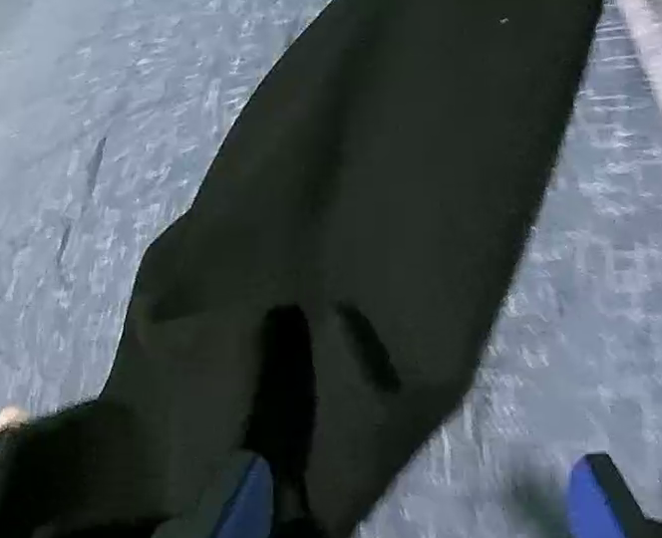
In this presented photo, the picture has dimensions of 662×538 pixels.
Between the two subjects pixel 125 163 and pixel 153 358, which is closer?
pixel 153 358

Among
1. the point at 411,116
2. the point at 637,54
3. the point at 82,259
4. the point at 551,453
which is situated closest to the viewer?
the point at 551,453

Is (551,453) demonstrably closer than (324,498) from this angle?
Yes

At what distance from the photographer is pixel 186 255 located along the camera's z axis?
0.850 feet

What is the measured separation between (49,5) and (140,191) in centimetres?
42.9

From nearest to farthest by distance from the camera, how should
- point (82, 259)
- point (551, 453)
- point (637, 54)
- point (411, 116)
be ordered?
point (551, 453)
point (637, 54)
point (411, 116)
point (82, 259)

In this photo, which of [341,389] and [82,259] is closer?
[341,389]

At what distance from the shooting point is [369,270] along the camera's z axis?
8.70 inches

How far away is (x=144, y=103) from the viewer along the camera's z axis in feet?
1.210

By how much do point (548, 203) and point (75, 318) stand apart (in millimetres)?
262

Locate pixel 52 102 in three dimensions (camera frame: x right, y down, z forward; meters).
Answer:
(-0.236, -0.141, 0.465)

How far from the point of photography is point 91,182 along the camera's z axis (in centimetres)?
37.0

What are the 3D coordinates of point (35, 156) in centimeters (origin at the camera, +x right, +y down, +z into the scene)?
(-23.8, -9.1, 44.6)

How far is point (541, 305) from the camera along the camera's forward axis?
18.6cm

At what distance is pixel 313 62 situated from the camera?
268mm

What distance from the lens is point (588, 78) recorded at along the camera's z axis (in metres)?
0.204

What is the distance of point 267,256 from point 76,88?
306 mm

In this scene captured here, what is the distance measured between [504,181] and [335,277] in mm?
71

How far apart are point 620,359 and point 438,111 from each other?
4.57 inches

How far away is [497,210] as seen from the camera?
0.201 m

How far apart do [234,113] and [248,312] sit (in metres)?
0.128

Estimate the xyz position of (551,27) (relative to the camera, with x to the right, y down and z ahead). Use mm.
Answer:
(82, -95, 213)

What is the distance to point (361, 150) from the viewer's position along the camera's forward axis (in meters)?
0.242
